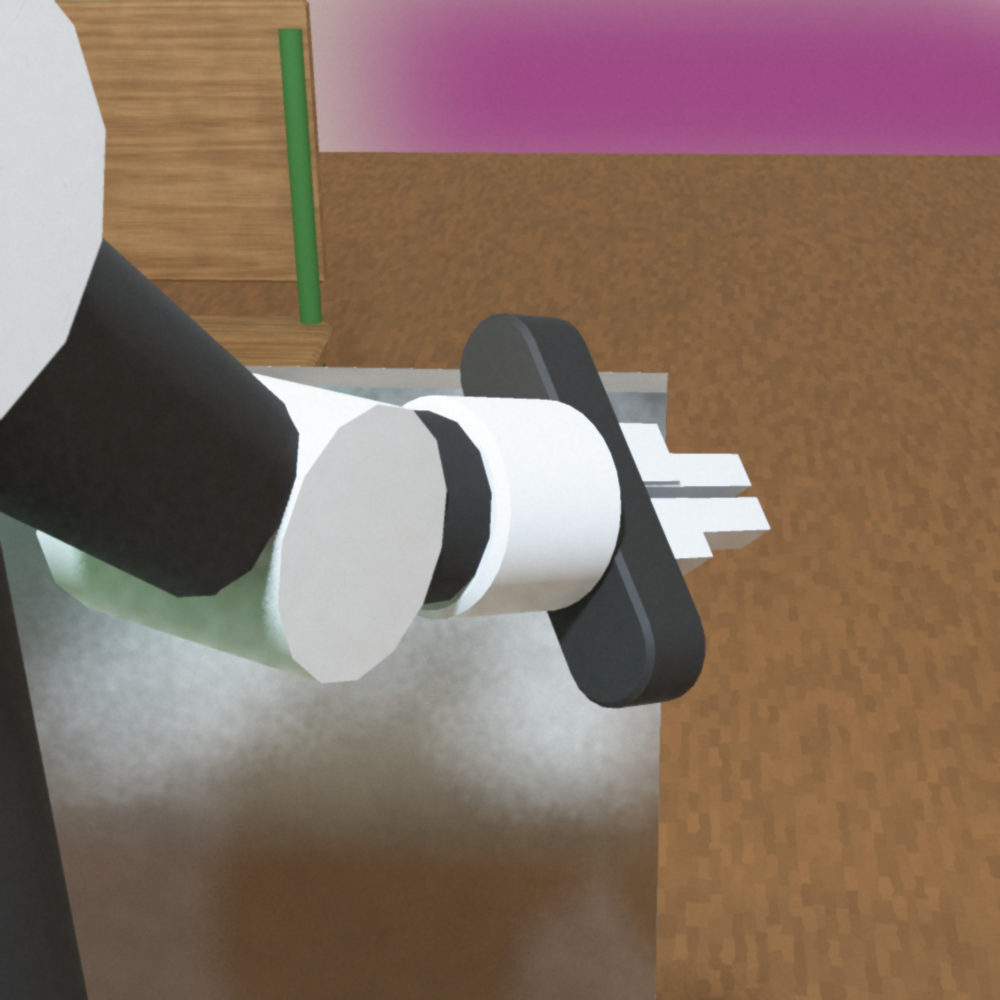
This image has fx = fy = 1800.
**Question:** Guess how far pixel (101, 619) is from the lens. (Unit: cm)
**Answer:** 75.2 cm

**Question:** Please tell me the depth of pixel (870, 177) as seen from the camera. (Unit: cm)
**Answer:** 443.3 cm

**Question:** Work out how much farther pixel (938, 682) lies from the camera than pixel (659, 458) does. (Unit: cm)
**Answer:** 166.7 cm

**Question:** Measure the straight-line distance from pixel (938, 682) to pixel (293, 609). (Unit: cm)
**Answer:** 194.7 cm

